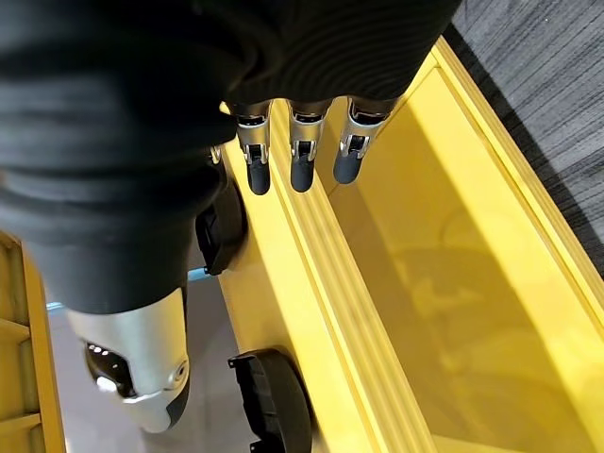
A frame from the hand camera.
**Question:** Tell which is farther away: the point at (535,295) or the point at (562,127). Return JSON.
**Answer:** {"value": "point at (562,127)"}

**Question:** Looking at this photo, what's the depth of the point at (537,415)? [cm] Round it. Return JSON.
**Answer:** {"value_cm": 46}

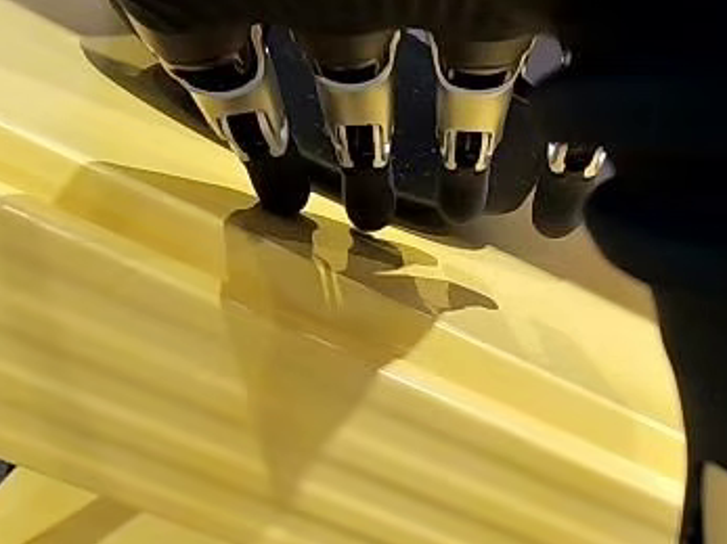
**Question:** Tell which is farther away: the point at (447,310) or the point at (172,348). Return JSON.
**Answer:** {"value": "point at (447,310)"}

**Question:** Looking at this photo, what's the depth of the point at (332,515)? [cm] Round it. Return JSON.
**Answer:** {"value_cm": 11}

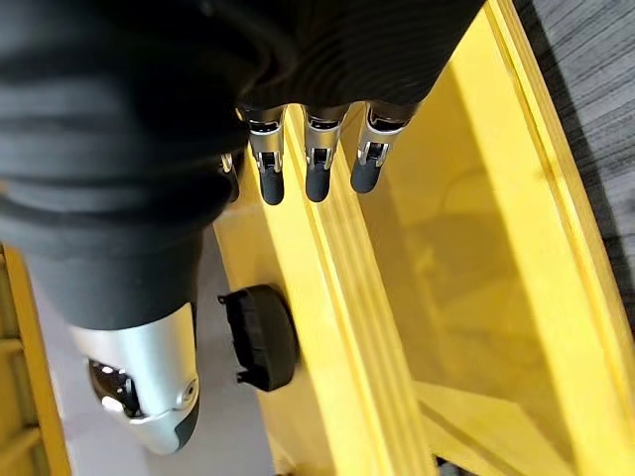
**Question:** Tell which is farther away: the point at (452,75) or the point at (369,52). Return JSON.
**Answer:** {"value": "point at (452,75)"}

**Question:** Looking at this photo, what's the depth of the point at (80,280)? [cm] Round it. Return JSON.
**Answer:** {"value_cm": 6}

